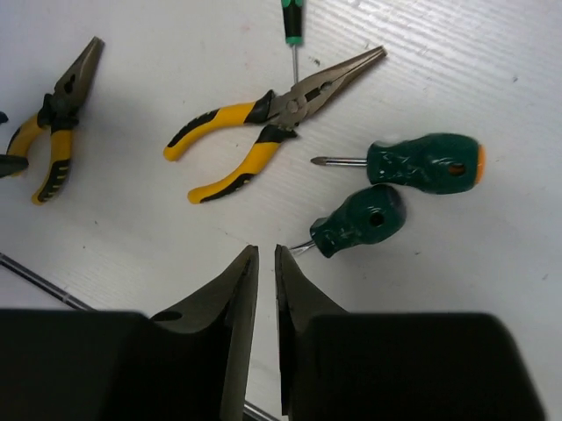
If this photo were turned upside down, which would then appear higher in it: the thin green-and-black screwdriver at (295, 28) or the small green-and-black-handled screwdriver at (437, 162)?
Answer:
the small green-and-black-handled screwdriver
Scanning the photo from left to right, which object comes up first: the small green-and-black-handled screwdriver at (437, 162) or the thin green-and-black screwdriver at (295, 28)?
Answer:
the thin green-and-black screwdriver
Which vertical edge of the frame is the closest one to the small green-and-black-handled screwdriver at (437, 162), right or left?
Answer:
right
